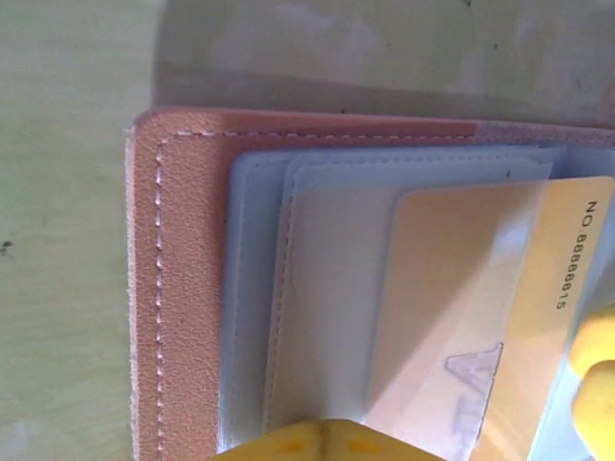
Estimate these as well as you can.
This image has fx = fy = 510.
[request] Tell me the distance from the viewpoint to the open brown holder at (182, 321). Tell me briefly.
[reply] The camera is 3.0 inches from the open brown holder at (182, 321).
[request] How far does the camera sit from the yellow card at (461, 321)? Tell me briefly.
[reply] About 3.9 inches from the camera.
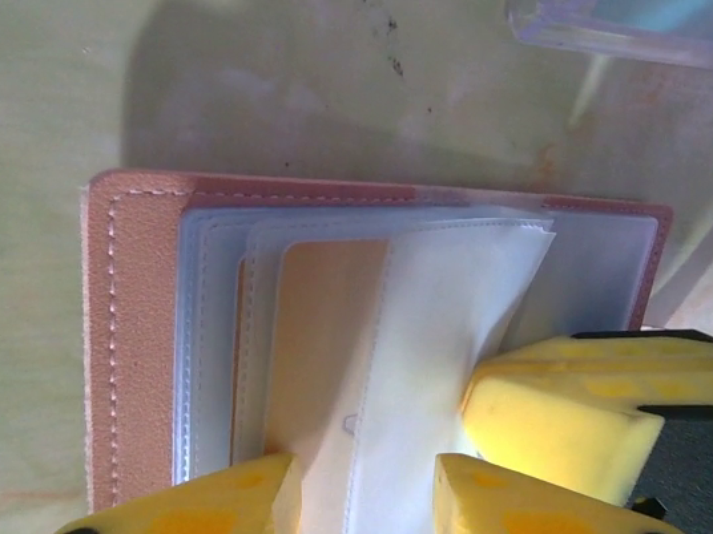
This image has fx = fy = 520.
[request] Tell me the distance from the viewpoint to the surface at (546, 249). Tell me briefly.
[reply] The camera is 5.1 inches from the surface at (546, 249).
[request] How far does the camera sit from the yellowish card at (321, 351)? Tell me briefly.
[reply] About 4.0 inches from the camera.
